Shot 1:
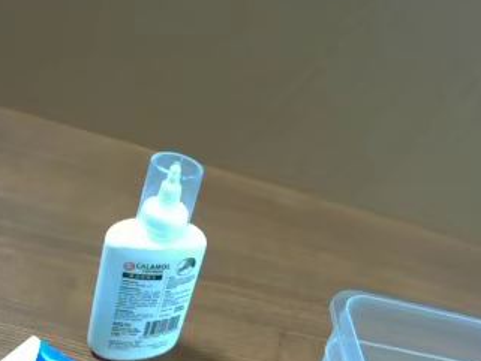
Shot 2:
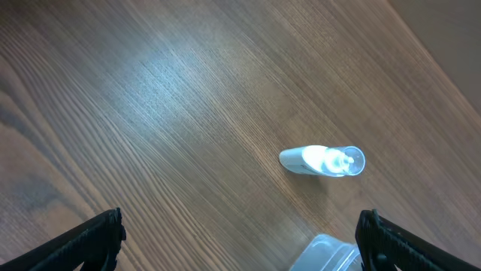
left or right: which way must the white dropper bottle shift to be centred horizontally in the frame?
Left
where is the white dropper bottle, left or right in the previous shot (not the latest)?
Left
